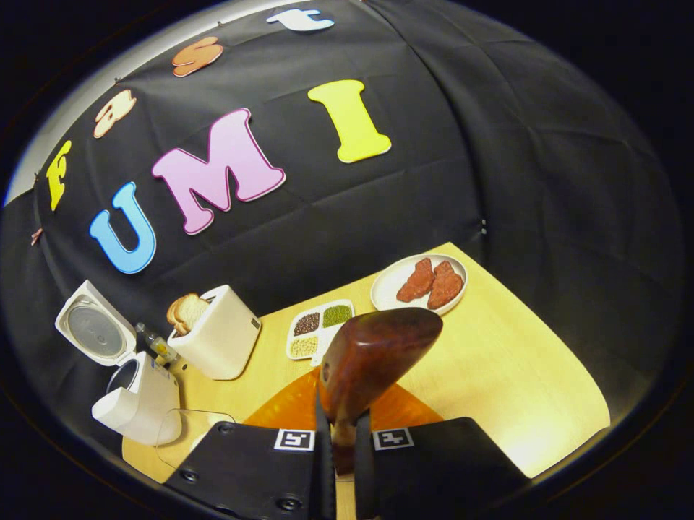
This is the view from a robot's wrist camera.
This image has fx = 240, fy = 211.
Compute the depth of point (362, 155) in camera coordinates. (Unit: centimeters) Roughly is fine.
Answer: 61
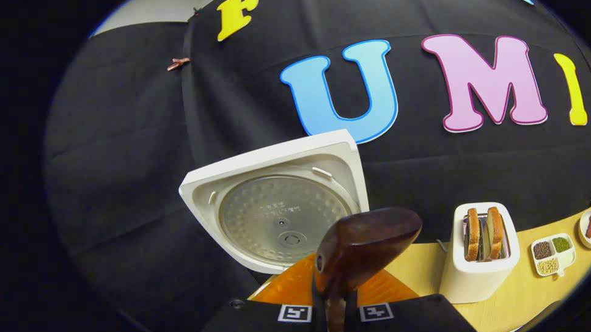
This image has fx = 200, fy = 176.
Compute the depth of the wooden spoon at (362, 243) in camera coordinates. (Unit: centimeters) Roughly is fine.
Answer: 6
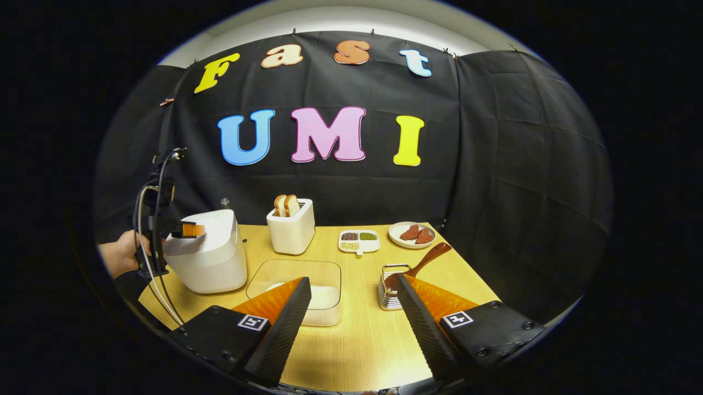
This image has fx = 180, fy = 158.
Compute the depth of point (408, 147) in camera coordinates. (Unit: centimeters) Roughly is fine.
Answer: 89
